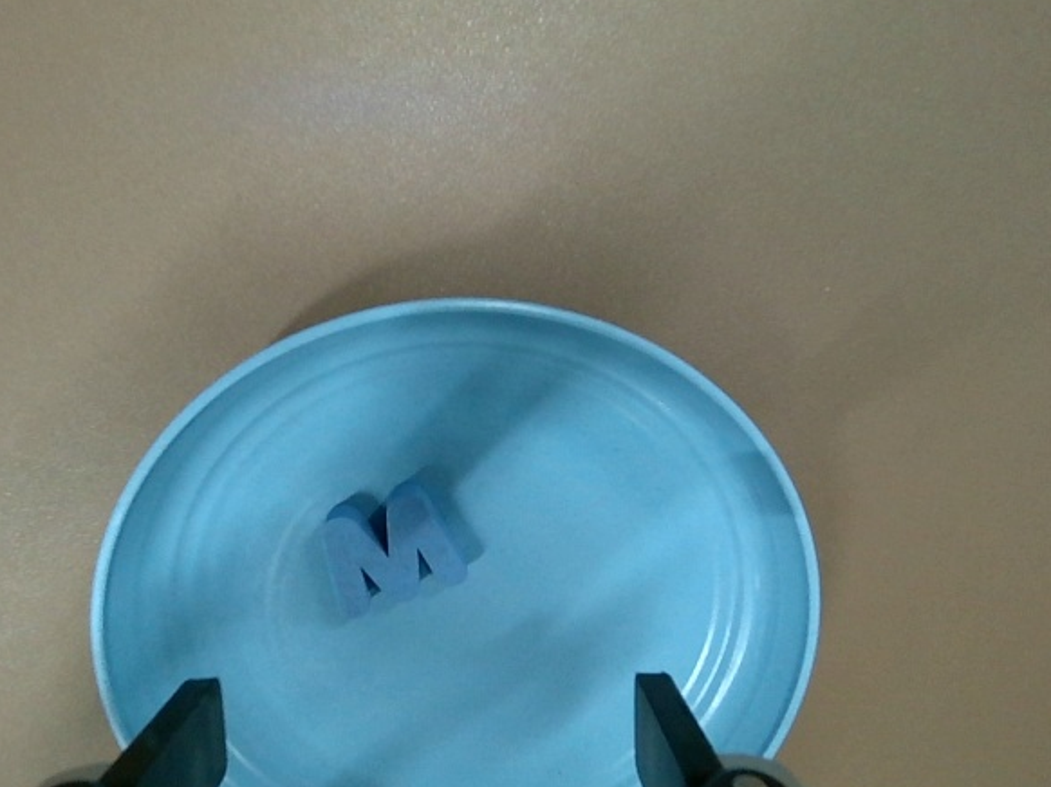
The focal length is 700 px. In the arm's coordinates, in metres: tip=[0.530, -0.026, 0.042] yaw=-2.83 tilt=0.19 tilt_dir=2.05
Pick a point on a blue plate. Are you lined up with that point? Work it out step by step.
Blue plate: at (627, 518)
Where the gripper would land: (433, 585)
Gap right in the picture ≈ 0.057 m
Gap up in the picture ≈ 0.020 m
Picture right, in the arm's axes = (cos(yaw), sin(yaw)) = (cos(-2.83), sin(-2.83)) = (-0.952, -0.307)
Picture up, in the arm's axes = (-sin(yaw), cos(yaw)) = (0.307, -0.952)
Move = gap right × picture right + gap up × picture up = 0.057 × (-0.952, -0.307) + 0.020 × (0.307, -0.952) = (-0.048, -0.037) m
Target = tip + move = (0.530, -0.026) + (-0.048, -0.037) = (0.482, -0.063) m
Distance to move = √((-0.048)² + (-0.037)²) = 0.061 m
Lined up (within 0.02 m)? 0.061 ≥ 0.02, so no
